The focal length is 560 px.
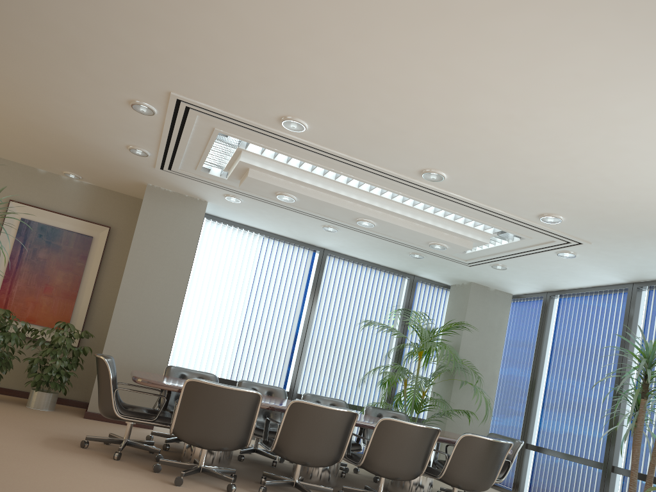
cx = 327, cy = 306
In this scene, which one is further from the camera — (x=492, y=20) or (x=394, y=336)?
(x=394, y=336)

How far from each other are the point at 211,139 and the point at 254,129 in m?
0.63

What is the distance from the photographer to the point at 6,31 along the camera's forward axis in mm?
4126

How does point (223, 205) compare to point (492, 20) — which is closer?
point (492, 20)

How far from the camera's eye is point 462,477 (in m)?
5.36

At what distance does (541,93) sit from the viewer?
3.48 m

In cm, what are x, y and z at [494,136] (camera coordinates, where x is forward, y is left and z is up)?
(413, -122, 124)

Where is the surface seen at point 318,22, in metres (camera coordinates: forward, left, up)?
(3.25, 0.05, 1.63)

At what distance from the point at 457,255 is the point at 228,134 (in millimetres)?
3709

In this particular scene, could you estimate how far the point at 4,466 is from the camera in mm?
3976

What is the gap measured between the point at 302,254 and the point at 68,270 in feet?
10.9

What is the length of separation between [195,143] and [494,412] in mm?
6362

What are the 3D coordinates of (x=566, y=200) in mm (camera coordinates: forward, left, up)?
(4993, -2109, 936)

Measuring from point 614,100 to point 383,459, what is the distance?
3.32 meters

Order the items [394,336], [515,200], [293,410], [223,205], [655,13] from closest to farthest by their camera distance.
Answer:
[655,13], [293,410], [515,200], [223,205], [394,336]

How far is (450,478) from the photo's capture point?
5.39 meters

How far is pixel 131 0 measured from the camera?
11.2 feet

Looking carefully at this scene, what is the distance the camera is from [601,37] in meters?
2.88

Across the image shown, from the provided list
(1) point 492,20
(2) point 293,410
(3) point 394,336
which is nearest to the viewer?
(1) point 492,20

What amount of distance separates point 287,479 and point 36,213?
520 centimetres

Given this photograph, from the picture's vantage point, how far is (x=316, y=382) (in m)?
8.74

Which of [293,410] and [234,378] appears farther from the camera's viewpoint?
[234,378]

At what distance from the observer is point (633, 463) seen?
5.56 m
